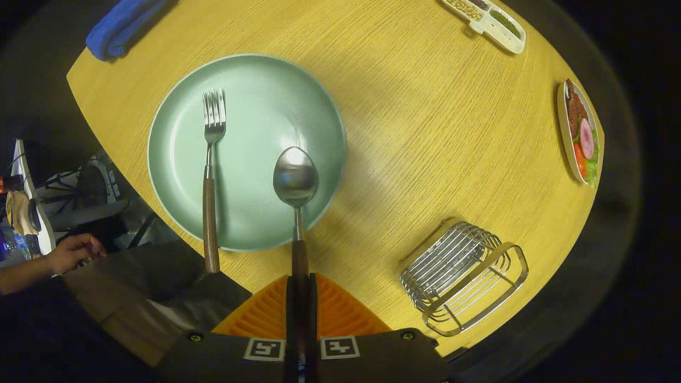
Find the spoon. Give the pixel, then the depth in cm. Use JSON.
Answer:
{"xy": [296, 186], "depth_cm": 19.0}

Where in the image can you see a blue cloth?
[134,17]

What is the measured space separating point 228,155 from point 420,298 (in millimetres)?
244

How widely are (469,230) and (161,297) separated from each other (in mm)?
438

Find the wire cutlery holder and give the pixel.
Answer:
[463,276]

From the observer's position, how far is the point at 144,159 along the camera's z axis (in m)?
0.21

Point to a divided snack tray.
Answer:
[482,17]

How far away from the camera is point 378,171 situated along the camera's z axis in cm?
22.7

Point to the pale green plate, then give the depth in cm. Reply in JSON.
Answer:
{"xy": [262, 102], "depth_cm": 20.2}

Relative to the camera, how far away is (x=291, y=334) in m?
0.08

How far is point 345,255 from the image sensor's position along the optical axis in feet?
0.78

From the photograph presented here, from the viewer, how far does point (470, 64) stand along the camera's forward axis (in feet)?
0.69

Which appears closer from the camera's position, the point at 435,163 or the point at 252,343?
the point at 252,343

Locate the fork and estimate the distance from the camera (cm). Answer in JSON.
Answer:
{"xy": [210, 172], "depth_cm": 19.7}

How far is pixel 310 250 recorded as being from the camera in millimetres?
236

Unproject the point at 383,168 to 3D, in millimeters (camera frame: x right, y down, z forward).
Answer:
(43, -26, 226)

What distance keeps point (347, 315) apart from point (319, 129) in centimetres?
17.5

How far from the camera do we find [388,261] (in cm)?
24.2

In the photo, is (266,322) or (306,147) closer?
(266,322)

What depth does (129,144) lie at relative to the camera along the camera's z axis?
0.674 feet

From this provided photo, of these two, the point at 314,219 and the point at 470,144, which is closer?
the point at 314,219

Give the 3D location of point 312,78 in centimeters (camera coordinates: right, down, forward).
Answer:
(-2.2, -11.6, 18.2)

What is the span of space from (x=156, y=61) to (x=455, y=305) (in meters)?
0.58
